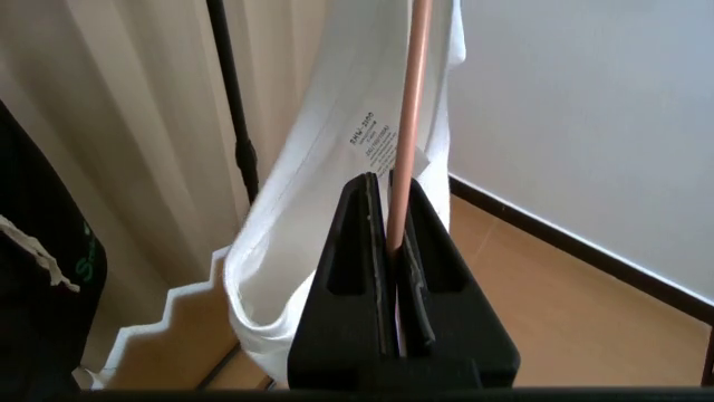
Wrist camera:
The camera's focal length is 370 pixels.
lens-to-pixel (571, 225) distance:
1.3 metres.
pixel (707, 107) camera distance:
0.9 metres.
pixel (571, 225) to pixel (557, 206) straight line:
0.1 metres.
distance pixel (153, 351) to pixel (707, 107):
1.7 metres.
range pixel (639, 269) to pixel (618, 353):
0.3 metres.
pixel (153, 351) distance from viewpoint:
1.1 metres.
